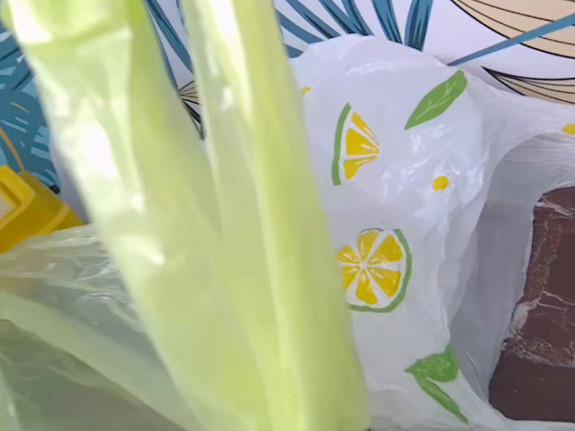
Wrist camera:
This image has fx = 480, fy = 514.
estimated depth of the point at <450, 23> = 0.49 m
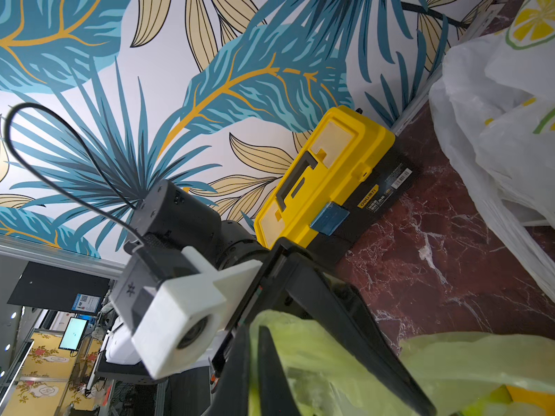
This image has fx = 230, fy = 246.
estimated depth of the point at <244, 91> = 0.50 m
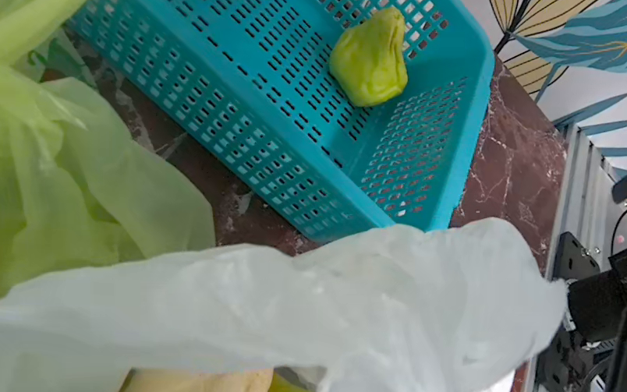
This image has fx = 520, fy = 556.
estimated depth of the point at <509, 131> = 0.64 m
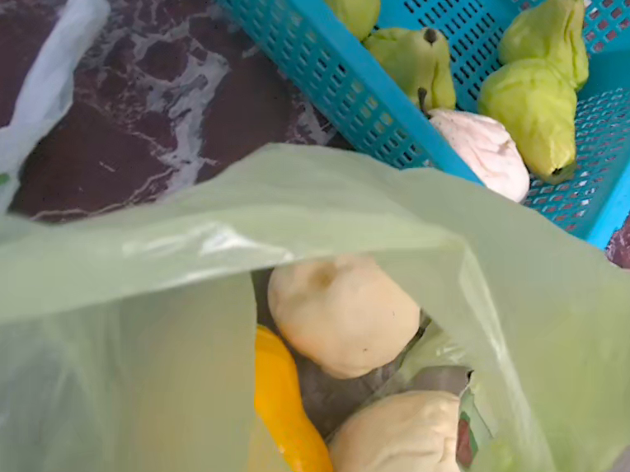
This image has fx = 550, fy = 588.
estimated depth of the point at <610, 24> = 0.38 m
